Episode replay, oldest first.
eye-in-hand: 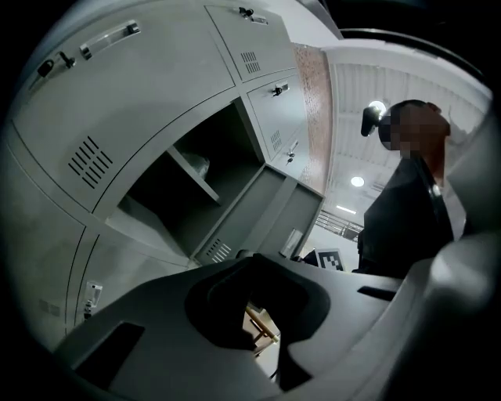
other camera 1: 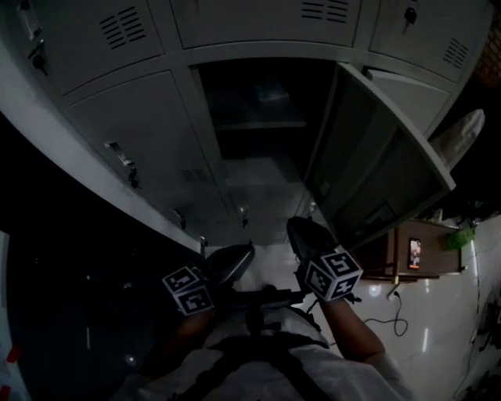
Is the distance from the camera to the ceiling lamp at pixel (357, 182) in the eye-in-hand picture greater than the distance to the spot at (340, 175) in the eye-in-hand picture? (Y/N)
N.

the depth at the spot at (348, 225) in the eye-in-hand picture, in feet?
13.3 feet.

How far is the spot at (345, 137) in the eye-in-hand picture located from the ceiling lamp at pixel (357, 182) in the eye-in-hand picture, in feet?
5.5 feet.

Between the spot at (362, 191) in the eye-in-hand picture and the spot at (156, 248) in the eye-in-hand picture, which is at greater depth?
The spot at (362, 191) in the eye-in-hand picture.

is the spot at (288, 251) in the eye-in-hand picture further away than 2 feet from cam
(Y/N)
N.

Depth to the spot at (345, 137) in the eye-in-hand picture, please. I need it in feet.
9.7 feet.

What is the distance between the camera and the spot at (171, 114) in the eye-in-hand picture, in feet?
0.6 feet.

